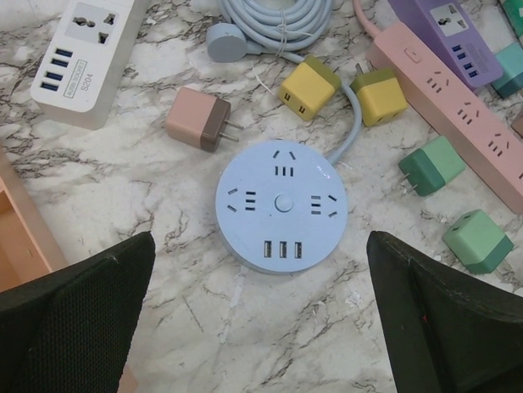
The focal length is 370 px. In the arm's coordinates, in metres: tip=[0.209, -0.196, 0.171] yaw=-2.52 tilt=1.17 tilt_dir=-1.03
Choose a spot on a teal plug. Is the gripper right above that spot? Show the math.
Teal plug: pixel (478, 242)
Spot straight below the gripper: (230, 271)
Offset right in the image ≈ 0.214 m
Offset up in the image ≈ 0.024 m
Image right, in the arm's axes = (cos(yaw), sin(yaw)) = (cos(-2.52), sin(-2.52)) = (-0.813, -0.582)
Image up, in the arm's axes = (-sin(yaw), cos(yaw)) = (0.582, -0.813)
Move = offset right · image right + offset up · image up = 0.214 · (-0.813, -0.582) + 0.024 · (0.582, -0.813) = (-0.160, -0.144) m
Target = tip + move = (0.209, -0.196) + (-0.160, -0.144) = (0.049, -0.340) m
Length of the move = √((-0.160)² + (-0.144)²) = 0.215 m
Lined up (within 0.02 m)? 0.215 ≥ 0.02, so no
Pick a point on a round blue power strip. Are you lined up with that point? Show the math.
Round blue power strip: pixel (281, 201)
Spot straight below the gripper: (230, 271)
Offset right in the image ≈ 0.036 m
Offset up in the image ≈ 0.053 m
Image right, in the arm's axes = (cos(yaw), sin(yaw)) = (cos(-2.52), sin(-2.52)) = (-0.813, -0.582)
Image up, in the arm's axes = (-sin(yaw), cos(yaw)) = (0.582, -0.813)
Move = offset right · image right + offset up · image up = 0.036 · (-0.813, -0.582) + 0.053 · (0.582, -0.813) = (0.002, -0.064) m
Target = tip + move = (0.209, -0.196) + (0.002, -0.064) = (0.211, -0.260) m
Length of the move = √(0.002² + (-0.064)²) = 0.064 m
Lined up (within 0.02 m)? 0.064 ≥ 0.02, so no
